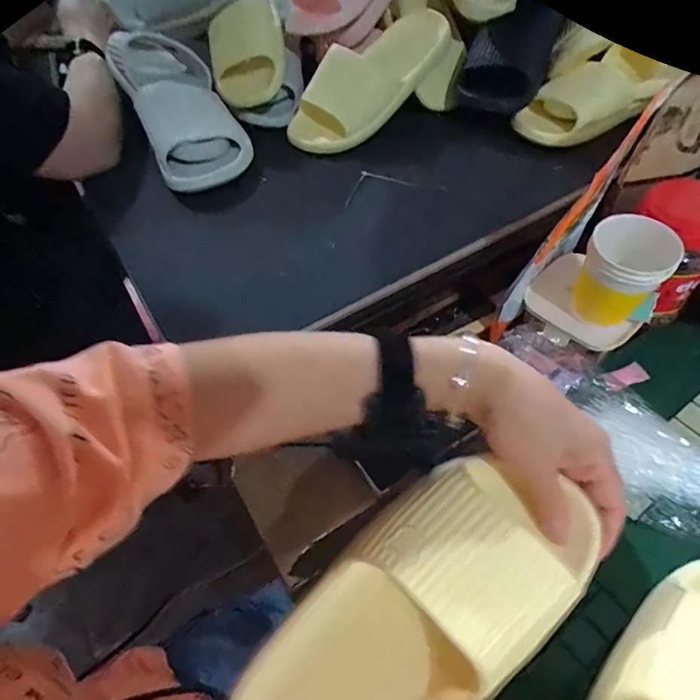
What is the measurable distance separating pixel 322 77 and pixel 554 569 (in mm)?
586

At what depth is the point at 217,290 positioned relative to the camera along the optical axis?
555 millimetres

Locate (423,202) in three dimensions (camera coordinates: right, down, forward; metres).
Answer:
(0.088, -0.178, 0.557)

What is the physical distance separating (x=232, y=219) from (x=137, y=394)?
0.347 metres

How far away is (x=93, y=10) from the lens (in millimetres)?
656

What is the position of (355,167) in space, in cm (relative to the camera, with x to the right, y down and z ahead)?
(0.7, -23.0, 58.2)

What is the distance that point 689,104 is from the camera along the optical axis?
0.454 metres

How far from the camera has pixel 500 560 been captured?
0.246 m

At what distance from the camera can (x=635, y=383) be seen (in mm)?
493

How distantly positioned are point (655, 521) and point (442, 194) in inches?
15.97

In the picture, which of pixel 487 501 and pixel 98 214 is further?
pixel 98 214

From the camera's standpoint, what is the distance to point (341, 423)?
27.0 centimetres

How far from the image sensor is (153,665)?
0.406m

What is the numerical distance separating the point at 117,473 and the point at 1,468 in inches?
1.71

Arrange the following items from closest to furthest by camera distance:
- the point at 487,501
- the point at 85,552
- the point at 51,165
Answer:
1. the point at 85,552
2. the point at 487,501
3. the point at 51,165

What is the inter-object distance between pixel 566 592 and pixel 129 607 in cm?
44.1

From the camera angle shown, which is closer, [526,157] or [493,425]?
[493,425]

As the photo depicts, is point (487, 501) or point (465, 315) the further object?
point (465, 315)

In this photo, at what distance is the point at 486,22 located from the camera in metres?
0.625

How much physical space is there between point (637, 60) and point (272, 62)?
0.484m

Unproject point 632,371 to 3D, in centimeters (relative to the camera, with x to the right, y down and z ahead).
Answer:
(30.6, 2.3, 50.2)

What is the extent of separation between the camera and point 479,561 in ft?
0.801

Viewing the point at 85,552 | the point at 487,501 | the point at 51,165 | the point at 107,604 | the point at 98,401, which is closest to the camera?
the point at 98,401
